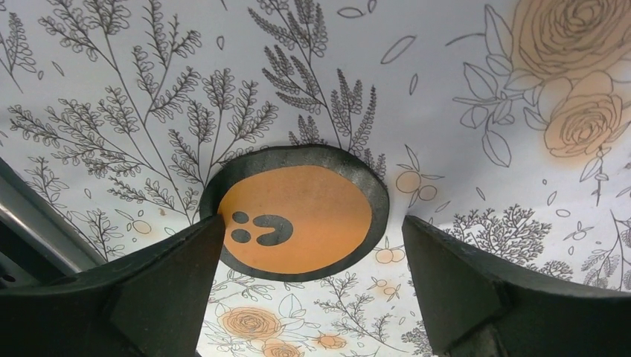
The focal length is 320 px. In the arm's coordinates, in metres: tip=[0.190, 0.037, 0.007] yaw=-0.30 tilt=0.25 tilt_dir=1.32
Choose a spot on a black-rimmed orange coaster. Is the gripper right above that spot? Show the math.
Black-rimmed orange coaster: at (298, 198)
Going straight down, the gripper lands at: (312, 222)
Error right in the picture ~ -0.006 m
Error up in the picture ~ 0.014 m
Picture right, in the arm's axes = (cos(yaw), sin(yaw)) = (cos(-0.30), sin(-0.30)) = (0.955, -0.296)
Picture up, in the arm's axes = (-sin(yaw), cos(yaw)) = (0.296, 0.955)
Move = error right * picture right + error up * picture up = -0.006 * (0.955, -0.296) + 0.014 * (0.296, 0.955) = (-0.002, 0.015) m
Target = tip + move = (0.190, 0.037) + (-0.002, 0.015) = (0.188, 0.052) m
Distance to move = sqrt((-0.002)**2 + 0.015**2) = 0.015 m
Lined up (within 0.02 m)? 0.015 < 0.02, so yes
